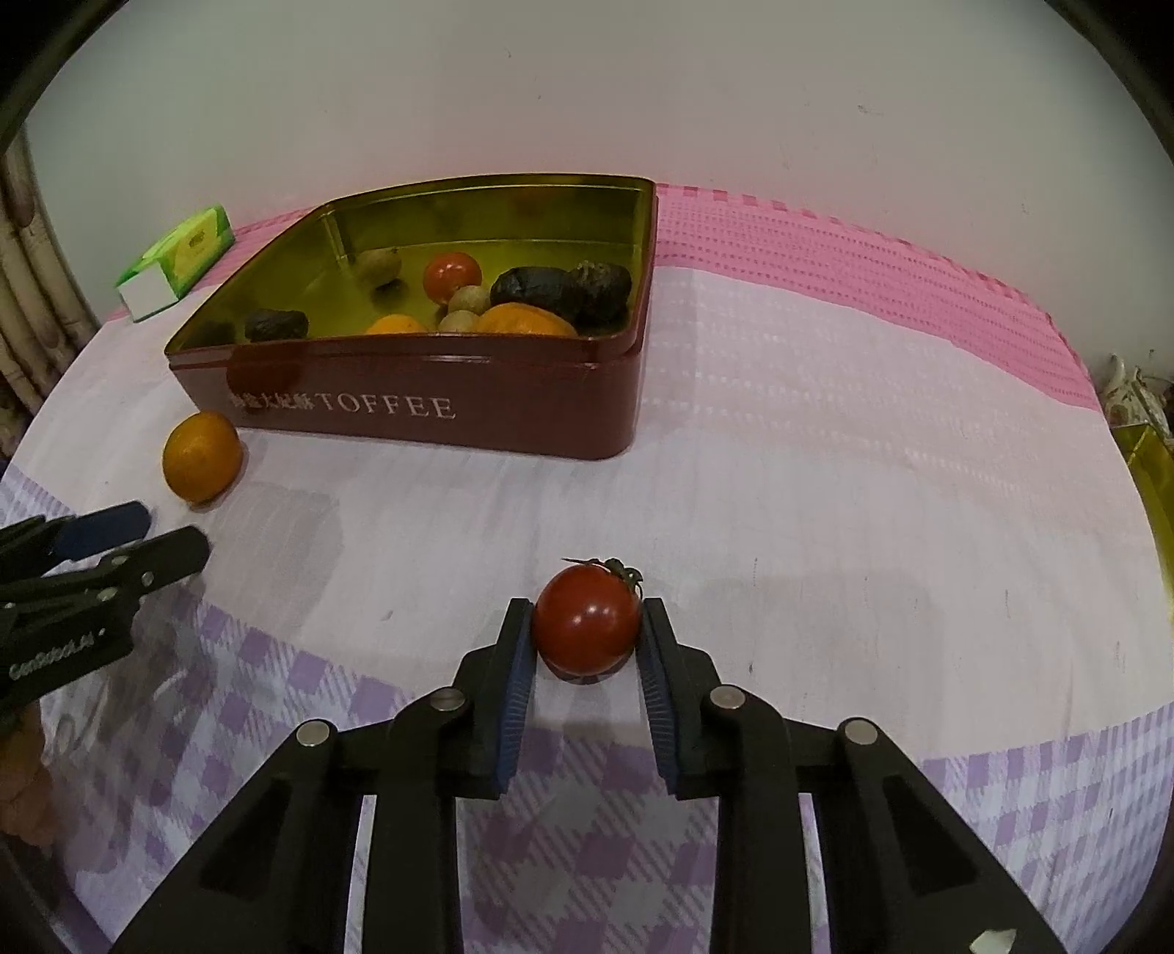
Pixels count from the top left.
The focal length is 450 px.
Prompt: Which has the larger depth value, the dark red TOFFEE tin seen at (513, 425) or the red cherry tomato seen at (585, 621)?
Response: dark red TOFFEE tin

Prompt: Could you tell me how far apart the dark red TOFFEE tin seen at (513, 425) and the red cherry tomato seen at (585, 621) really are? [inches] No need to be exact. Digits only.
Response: 3

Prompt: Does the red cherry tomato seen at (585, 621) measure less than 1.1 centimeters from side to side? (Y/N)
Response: N

